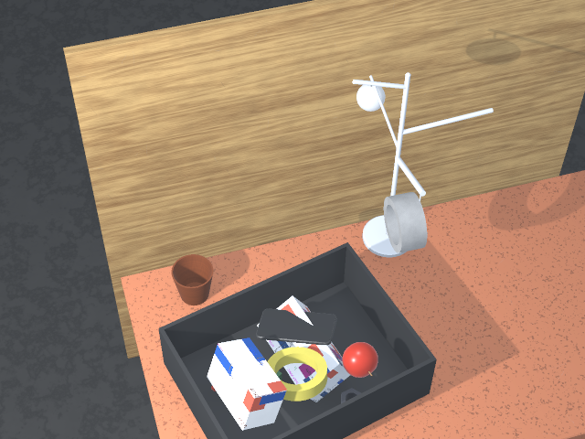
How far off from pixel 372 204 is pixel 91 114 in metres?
0.84

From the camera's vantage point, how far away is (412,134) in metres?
2.65

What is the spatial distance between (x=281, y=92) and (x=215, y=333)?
0.62 m

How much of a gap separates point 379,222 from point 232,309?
0.40 m

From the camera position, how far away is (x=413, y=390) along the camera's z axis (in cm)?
195.5

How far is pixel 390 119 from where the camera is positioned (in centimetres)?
257.9

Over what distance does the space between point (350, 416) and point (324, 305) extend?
29.1 cm

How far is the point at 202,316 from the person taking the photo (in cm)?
198.1

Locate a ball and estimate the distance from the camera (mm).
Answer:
[369, 98], 2115 mm

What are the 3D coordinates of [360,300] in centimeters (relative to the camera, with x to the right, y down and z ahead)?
(13.3, 15.8, 211.4)

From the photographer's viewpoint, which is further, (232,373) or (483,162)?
(483,162)

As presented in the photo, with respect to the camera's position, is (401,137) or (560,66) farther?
(560,66)

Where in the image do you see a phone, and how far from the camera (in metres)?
(296, 327), 1.975 metres

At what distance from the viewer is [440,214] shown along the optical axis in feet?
7.46

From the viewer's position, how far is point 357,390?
2.00 m

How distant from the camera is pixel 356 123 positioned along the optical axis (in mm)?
2552

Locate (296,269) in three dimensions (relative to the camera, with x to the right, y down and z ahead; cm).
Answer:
(0.8, 9.4, 203.3)

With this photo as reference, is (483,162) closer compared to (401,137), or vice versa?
(401,137)

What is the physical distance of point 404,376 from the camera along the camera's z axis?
1.89 m
